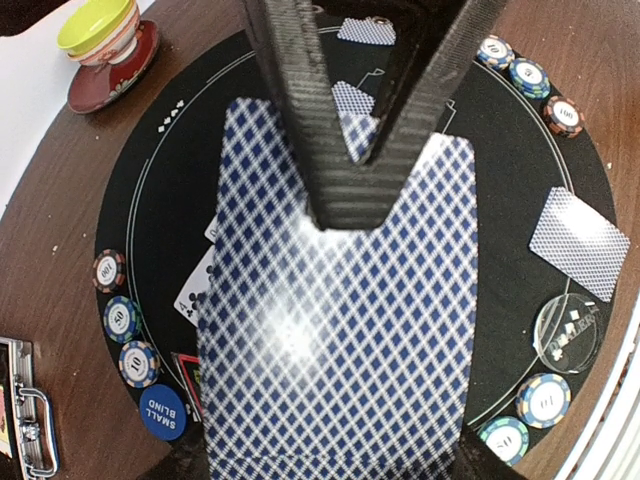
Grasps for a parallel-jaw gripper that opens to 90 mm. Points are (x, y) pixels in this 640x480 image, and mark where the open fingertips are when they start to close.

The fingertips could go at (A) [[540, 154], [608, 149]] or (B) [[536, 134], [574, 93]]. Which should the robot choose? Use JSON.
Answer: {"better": "B", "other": "misses"}

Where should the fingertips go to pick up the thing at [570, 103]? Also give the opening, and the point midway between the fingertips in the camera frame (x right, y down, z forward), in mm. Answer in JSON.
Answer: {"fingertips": [[525, 116], [594, 115]], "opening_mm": 82, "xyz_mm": [212, -122, 239]}

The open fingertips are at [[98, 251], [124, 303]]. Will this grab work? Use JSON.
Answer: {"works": false, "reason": "blocked"}

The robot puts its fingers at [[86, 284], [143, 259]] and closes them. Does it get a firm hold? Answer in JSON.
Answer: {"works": true}

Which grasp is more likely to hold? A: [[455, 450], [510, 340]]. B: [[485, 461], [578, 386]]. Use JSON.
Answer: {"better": "B", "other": "misses"}

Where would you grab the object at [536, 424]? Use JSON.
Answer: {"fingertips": [[494, 457], [558, 367]]}

